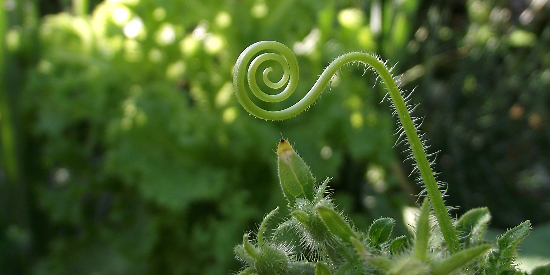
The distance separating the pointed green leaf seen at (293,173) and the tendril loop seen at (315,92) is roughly 19 mm.
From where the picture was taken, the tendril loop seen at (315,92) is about 161 mm away.
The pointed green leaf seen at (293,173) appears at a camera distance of 167 mm.
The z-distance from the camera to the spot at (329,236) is 161 mm.
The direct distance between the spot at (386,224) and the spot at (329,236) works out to 17 mm.
